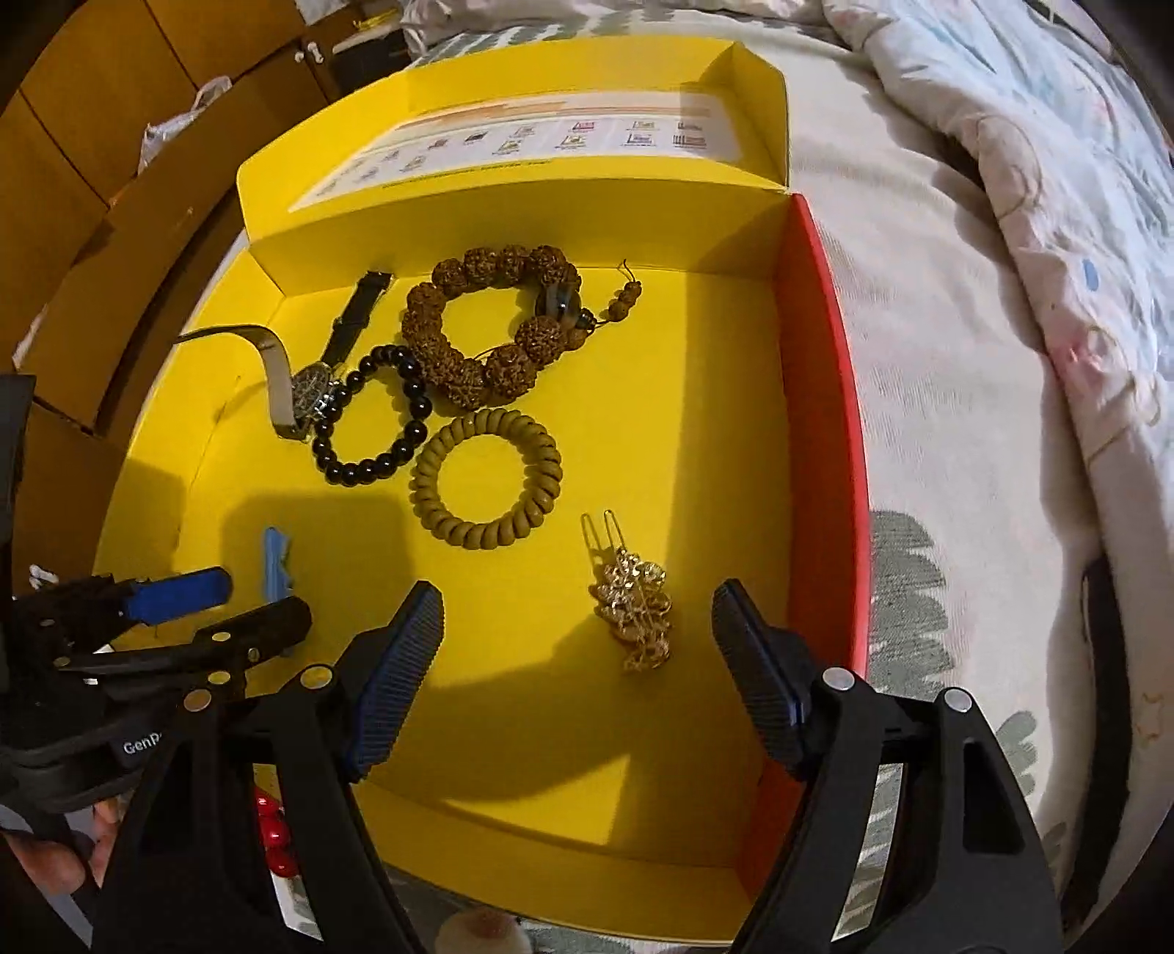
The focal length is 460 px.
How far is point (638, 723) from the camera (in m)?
0.127
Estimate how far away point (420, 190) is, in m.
0.189
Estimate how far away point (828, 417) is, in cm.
12.0
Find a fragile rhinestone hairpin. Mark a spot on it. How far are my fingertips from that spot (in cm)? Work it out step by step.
Where the fingertips would meet: at (583, 597), depth: about 12.9 cm
Fragile rhinestone hairpin: at (633, 601), depth: about 13.9 cm
Ahead = object depth - fingertip depth = 13.9 - 12.9 = 1.0 cm
Right of the fingertips: about 1.6 cm
Down from the fingertips: about 0.4 cm
Straight-line distance = sqrt(ahead^2 + right^2 + down^2) = sqrt(1.0^2 + 1.6^2 + 0.4^2) = 1.9 cm
